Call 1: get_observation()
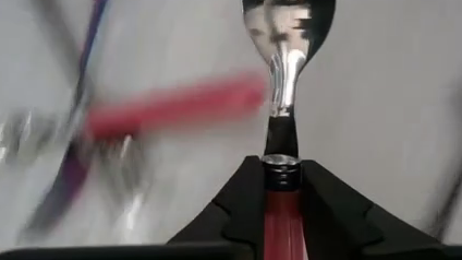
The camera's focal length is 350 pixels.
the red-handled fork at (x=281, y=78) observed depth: 11.4 cm
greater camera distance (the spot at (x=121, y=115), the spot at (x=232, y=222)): the spot at (x=121, y=115)
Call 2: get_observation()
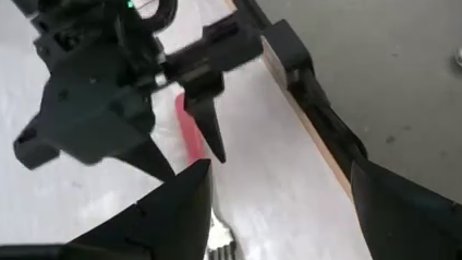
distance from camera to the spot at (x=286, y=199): 30.6 cm
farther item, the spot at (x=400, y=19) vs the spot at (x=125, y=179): the spot at (x=400, y=19)
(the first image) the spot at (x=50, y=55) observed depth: 20.9 cm
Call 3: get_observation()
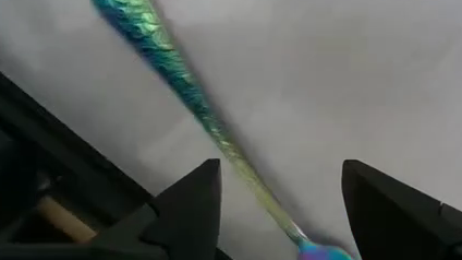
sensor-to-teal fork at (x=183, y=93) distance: 15.7 cm
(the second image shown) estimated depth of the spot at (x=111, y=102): 17.2 cm
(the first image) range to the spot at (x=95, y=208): 19.3 cm
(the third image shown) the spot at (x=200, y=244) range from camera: 7.9 cm
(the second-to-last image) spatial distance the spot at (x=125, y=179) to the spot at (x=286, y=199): 15.1 cm
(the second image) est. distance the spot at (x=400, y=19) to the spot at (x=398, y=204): 118.2 cm
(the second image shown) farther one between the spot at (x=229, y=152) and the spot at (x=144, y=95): the spot at (x=229, y=152)
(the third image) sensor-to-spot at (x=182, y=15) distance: 14.8 cm
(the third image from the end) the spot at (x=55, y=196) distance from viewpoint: 19.0 cm
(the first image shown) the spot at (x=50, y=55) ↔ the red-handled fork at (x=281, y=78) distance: 15.7 cm
